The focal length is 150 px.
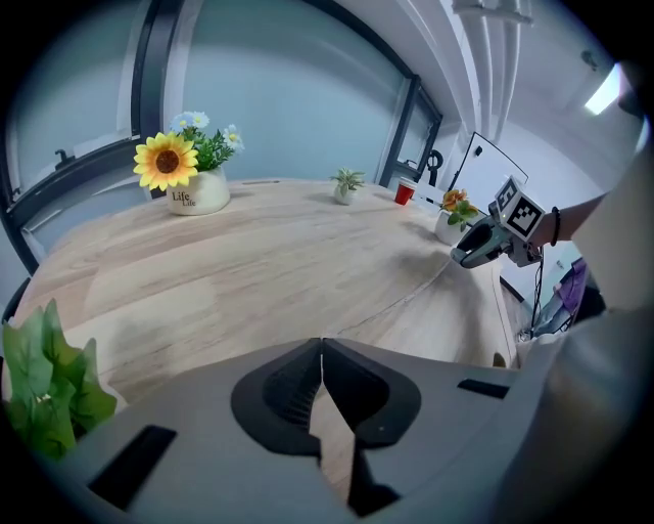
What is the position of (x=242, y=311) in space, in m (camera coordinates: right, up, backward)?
(-0.073, -0.044, -0.126)

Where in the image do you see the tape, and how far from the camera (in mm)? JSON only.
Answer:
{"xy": [411, 293], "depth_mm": 187}

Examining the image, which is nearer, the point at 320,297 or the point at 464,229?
the point at 320,297

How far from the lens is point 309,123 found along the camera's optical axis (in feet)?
2.23

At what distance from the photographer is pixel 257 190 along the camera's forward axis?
1.202ft

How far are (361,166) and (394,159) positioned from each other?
15.28 inches

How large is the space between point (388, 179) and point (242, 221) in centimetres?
152.5

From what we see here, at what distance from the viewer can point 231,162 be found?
59.5 centimetres

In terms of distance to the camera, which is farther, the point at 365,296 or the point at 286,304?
the point at 365,296

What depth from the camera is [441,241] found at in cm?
36.5

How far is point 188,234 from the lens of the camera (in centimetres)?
18.7

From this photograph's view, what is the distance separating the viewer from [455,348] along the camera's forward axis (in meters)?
0.13

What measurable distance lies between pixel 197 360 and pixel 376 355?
127 millimetres

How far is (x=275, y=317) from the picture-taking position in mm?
130

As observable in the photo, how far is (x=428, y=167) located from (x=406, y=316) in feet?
5.23

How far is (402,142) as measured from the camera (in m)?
1.10

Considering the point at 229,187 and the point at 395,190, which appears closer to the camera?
the point at 229,187

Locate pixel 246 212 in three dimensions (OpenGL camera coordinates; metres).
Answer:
(-0.146, 0.097, -0.266)
